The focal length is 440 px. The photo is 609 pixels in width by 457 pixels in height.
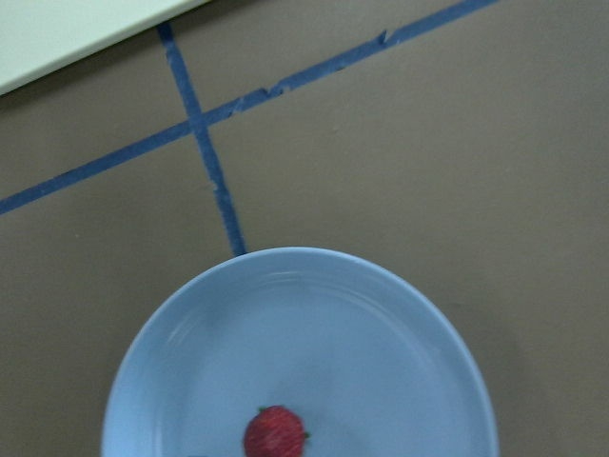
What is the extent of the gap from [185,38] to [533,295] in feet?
0.89

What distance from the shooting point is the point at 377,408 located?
237 millimetres

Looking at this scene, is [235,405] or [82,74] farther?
[82,74]

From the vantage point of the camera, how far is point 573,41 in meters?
0.26

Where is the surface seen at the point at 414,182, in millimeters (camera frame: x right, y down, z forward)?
(64, -26, 261)

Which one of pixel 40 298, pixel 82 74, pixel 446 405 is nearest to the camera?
pixel 446 405

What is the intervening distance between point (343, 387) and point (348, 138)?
146mm

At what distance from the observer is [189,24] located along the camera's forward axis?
0.30 metres

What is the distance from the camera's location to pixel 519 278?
0.799 feet

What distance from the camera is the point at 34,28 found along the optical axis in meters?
0.31

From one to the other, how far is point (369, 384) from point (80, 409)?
0.17 meters

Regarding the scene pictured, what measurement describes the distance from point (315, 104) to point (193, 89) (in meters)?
0.08

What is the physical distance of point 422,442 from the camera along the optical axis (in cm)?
23.0

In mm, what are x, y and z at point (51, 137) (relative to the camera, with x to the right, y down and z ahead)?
(-173, -61, 299)

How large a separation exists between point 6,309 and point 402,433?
0.26m

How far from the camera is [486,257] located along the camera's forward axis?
24.8 centimetres

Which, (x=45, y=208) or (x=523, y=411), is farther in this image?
(x=45, y=208)

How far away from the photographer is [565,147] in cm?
25.1

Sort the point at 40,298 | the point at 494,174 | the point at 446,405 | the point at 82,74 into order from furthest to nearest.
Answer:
the point at 82,74, the point at 40,298, the point at 494,174, the point at 446,405

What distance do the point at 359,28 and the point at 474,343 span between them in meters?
0.20

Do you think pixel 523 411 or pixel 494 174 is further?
pixel 494 174

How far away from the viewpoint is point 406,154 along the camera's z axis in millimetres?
264

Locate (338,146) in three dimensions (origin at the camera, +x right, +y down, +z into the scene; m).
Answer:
(0.020, -0.050, 0.271)
